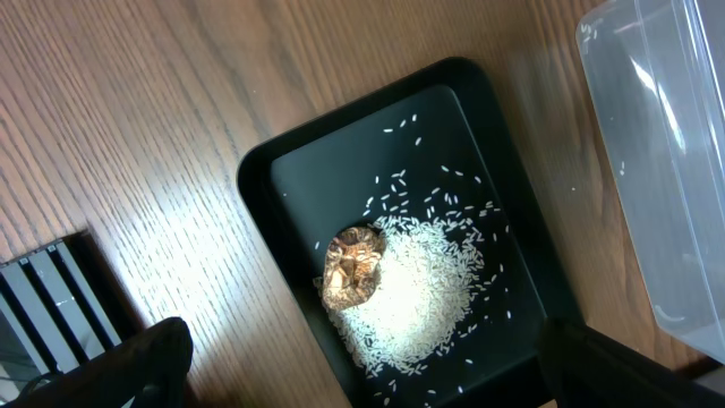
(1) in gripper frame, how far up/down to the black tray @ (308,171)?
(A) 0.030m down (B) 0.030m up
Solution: A
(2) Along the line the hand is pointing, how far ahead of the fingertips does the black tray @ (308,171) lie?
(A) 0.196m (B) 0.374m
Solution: A
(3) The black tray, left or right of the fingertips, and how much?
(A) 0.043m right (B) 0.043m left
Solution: B
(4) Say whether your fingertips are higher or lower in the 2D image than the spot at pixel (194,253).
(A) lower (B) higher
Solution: A
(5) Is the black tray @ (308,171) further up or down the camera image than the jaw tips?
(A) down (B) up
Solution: B
